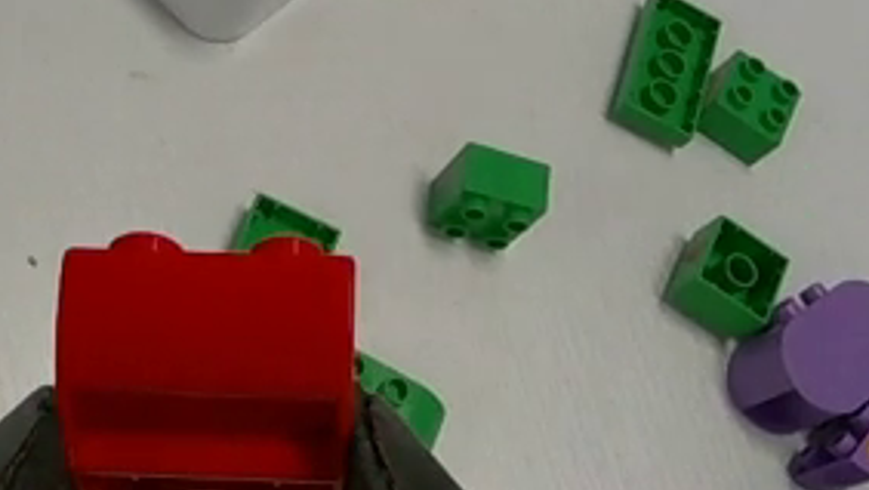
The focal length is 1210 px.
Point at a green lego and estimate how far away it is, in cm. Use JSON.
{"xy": [725, 285], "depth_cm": 44.3}
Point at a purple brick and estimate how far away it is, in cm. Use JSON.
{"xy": [833, 346], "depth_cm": 42.9}
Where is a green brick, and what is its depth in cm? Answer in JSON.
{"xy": [670, 53], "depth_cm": 48.9}
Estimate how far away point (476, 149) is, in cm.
41.9
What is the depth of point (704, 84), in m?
0.491
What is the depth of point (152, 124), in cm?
42.3
